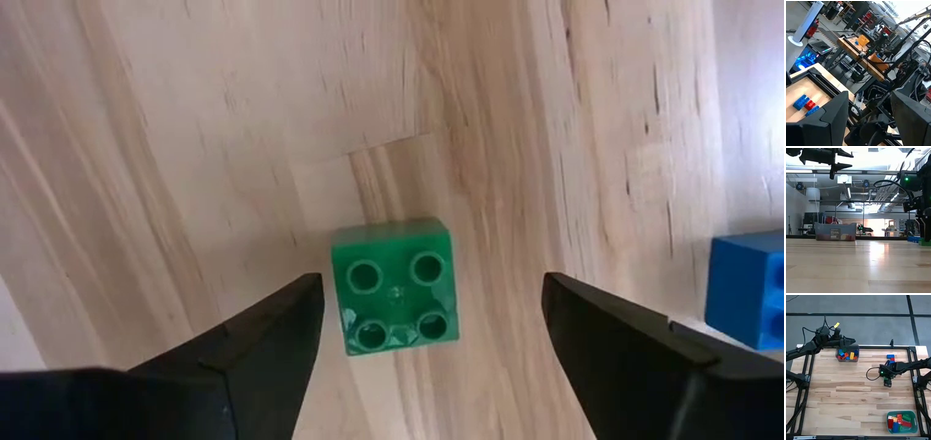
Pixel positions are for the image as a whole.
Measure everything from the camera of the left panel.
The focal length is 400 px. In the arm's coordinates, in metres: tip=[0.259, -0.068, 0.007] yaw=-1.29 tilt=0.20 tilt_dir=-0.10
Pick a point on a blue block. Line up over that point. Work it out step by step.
Blue block: pixel (748, 287)
Where the gripper would land: (438, 285)
Offset right in the image ≈ 0.101 m
Offset up in the image ≈ -0.005 m
Image right, in the arm's axes = (cos(yaw), sin(yaw)) = (cos(-1.29), sin(-1.29)) = (0.277, -0.961)
Image up, in the arm's axes = (-sin(yaw), cos(yaw)) = (0.961, 0.277)
Move = offset right * image right + offset up * image up = 0.101 * (0.277, -0.961) + (-0.005) * (0.961, 0.277) = (0.023, -0.098) m
New position = tip + move = (0.259, -0.068) + (0.023, -0.098) = (0.282, -0.166) m
Distance to move = sqrt(0.023^2 + (-0.098)^2) = 0.101 m
Lined up already (within 0.02 m)? 0.101 >= 0.02, so no
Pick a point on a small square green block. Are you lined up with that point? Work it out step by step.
Small square green block: pixel (395, 287)
Where the gripper would land: (438, 285)
Offset right in the image ≈ -0.012 m
Offset up in the image ≈ -0.001 m
Image right, in the arm's axes = (cos(yaw), sin(yaw)) = (cos(-1.29), sin(-1.29)) = (0.277, -0.961)
Image up, in the arm's axes = (-sin(yaw), cos(yaw)) = (0.961, 0.277)
Move = offset right * image right + offset up * image up = -0.012 * (0.277, -0.961) + (-0.001) * (0.961, 0.277) = (-0.004, 0.011) m
New position = tip + move = (0.259, -0.068) + (-0.004, 0.011) = (0.255, -0.057) m
Distance to move = sqrt((-0.004)^2 + 0.011^2) = 0.012 m
Lined up (within 0.02 m)? 0.012 < 0.02, so yes
